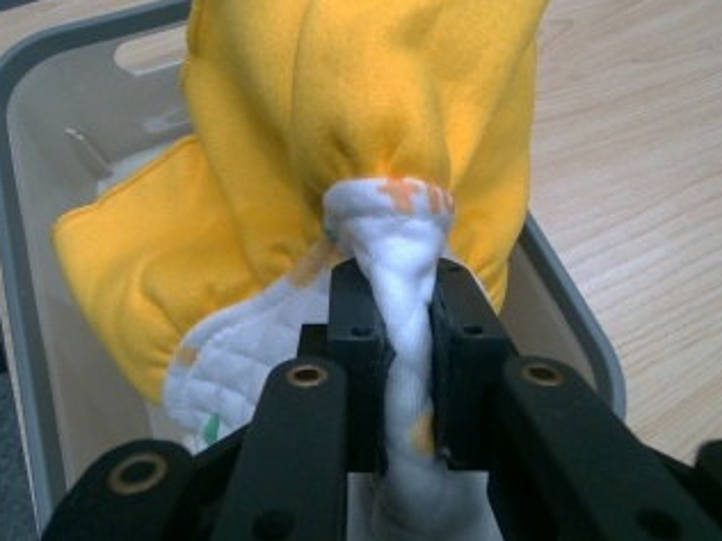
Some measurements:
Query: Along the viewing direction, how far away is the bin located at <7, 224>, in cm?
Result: 19.0 centimetres
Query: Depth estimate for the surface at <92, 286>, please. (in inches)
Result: 6.3 inches
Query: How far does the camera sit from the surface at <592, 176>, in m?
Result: 0.308 metres
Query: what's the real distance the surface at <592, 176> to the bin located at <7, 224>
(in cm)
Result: 30.8 centimetres
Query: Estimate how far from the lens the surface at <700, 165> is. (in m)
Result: 0.313 metres
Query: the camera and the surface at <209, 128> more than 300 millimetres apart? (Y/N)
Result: N
